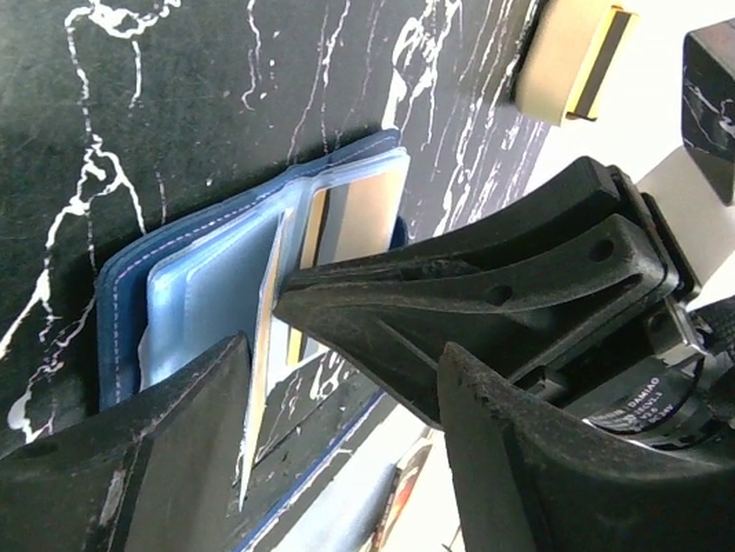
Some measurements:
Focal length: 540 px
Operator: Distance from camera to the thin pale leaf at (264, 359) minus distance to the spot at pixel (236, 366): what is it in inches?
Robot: around 2.8 inches
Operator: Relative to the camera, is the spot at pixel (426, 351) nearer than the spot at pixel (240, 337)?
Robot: no
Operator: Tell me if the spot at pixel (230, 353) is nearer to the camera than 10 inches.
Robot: yes
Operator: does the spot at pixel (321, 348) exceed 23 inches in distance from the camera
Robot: no
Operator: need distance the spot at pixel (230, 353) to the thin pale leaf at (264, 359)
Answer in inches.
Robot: around 3.1 inches
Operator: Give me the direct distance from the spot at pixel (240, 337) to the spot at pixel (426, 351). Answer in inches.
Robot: around 3.0 inches
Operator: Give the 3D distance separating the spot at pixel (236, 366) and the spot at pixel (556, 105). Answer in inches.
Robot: around 14.2 inches
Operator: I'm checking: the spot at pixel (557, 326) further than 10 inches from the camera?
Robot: no
